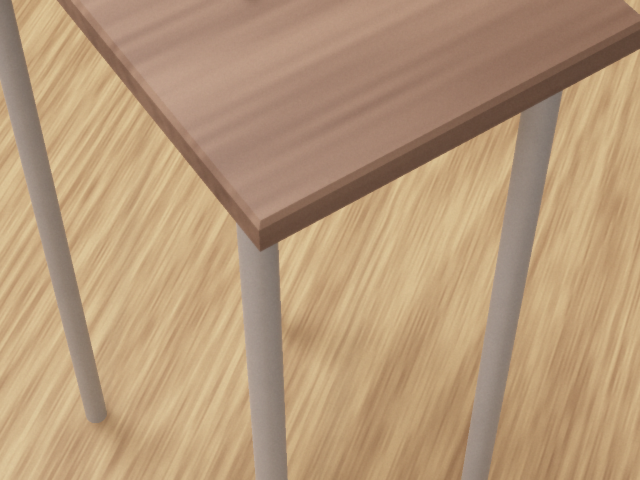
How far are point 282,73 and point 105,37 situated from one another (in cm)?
3.4

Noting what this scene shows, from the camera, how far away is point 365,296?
1.860ft

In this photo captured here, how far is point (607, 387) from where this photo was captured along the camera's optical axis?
0.542 m

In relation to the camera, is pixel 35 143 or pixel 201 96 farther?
pixel 35 143

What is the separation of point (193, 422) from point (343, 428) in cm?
5.5

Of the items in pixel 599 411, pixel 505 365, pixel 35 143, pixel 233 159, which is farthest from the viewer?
pixel 599 411

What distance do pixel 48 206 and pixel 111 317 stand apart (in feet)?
0.443

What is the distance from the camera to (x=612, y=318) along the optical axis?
0.561m

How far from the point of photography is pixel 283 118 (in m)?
0.259

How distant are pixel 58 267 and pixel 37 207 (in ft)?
0.098

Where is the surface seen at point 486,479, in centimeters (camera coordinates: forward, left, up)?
(43.3, -4.9, -7.1)

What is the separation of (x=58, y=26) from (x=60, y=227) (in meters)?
0.234

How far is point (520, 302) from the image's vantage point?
359 millimetres

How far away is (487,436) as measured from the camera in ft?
1.343

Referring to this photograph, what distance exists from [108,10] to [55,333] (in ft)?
0.978

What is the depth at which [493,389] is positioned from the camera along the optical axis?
15.31 inches

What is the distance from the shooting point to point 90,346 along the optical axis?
498 mm

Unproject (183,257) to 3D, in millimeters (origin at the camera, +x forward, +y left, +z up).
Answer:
(578, 54, -7)

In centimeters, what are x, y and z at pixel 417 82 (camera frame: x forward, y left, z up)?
(26.5, -1.8, 2.8)

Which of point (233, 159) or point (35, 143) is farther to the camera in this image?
point (35, 143)

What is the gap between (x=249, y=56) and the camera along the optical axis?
0.268m

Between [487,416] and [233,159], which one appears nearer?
[233,159]

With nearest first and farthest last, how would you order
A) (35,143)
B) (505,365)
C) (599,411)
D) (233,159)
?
(233,159)
(505,365)
(35,143)
(599,411)
